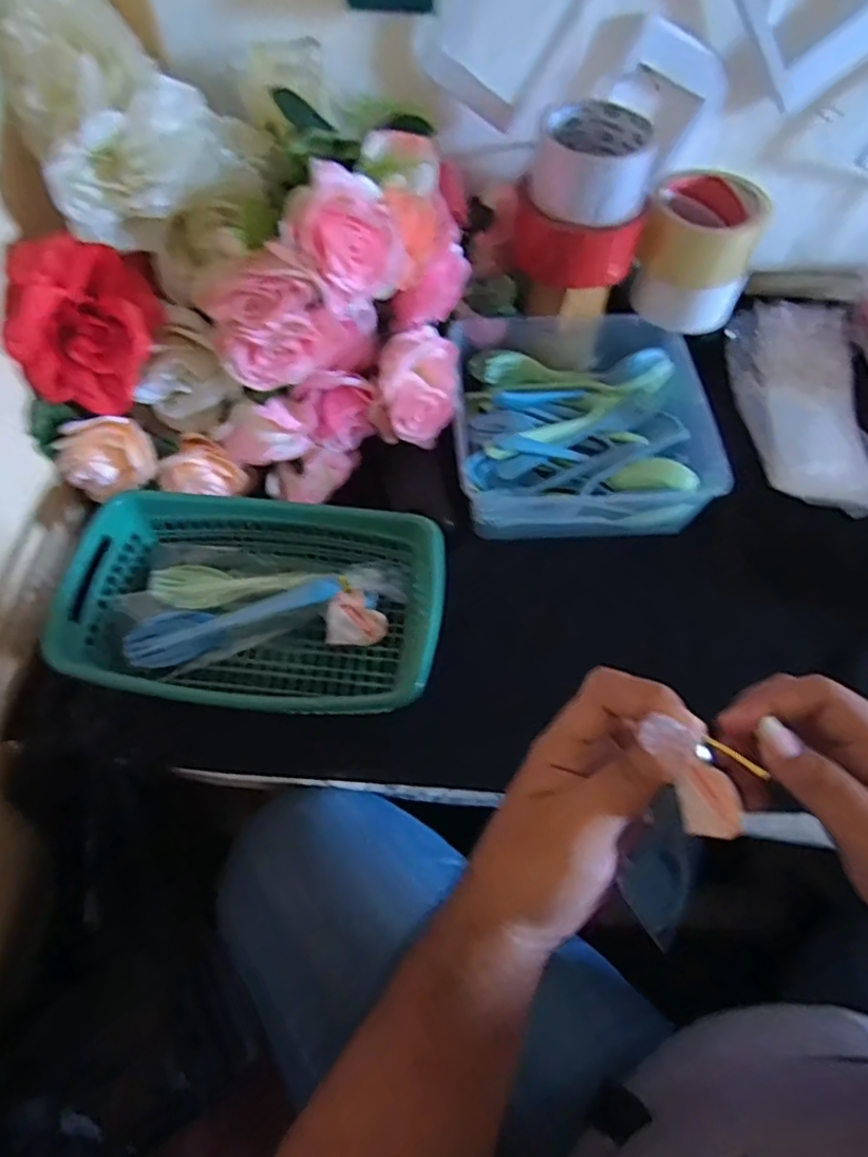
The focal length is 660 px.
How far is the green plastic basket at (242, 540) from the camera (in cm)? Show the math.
Opposite edges: (56, 589), (441, 627)
Actual size ≈ 27.2 cm
Size in the image = √((441 − 56)² + (627 − 589)²) = 387 px
Depth = focal length × actual size / size in the image = 660 × 27.2 / 387 = 46.4 cm
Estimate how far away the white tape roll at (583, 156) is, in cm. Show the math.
Opposite edges: (526, 172), (652, 172)
Actual size ≈ 9.8 cm
Size in the image = 652 − 526 = 126 px
Depth = focal length × actual size / size in the image = 660 × 9.8 / 126 = 51.3 cm
